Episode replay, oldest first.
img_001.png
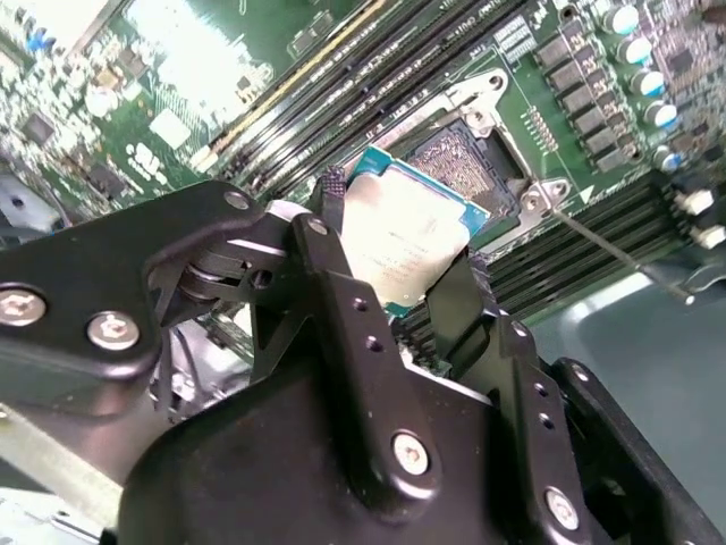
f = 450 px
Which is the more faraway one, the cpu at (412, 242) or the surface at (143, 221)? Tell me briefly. Probably the cpu at (412, 242).
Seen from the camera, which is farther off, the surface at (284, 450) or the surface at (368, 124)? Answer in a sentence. The surface at (368, 124) is deeper.
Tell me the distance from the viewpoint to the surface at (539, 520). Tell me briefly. 2.5 in, roughly.
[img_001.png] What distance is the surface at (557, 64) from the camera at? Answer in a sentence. Its depth is about 6.5 in.
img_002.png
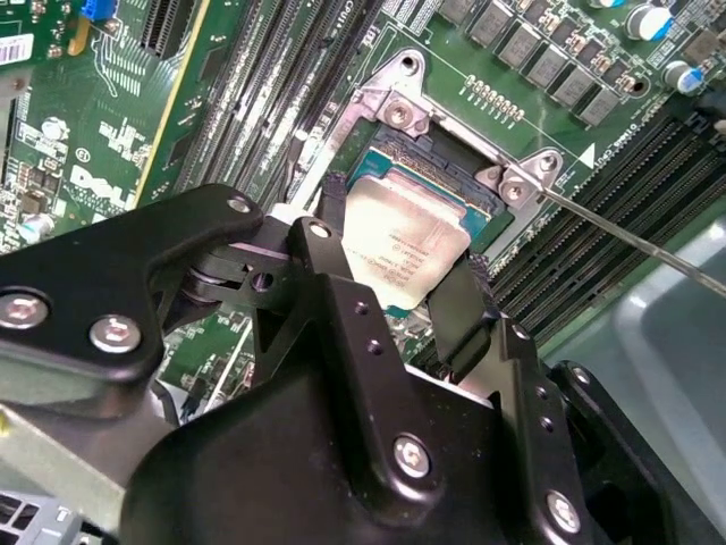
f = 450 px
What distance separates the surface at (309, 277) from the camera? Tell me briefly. Approximately 3.7 in.
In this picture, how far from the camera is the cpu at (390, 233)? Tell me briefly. Maybe 5.7 in.
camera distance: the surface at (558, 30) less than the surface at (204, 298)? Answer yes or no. no
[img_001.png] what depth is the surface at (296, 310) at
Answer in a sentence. I'd estimate 3.7 in.
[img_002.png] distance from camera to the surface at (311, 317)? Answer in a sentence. Its depth is about 3.4 in.
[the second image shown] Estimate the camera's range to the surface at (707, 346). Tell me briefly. About 5.6 in from the camera.
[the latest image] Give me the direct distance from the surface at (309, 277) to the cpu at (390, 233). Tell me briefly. Roughly 2.2 in in a straight line.
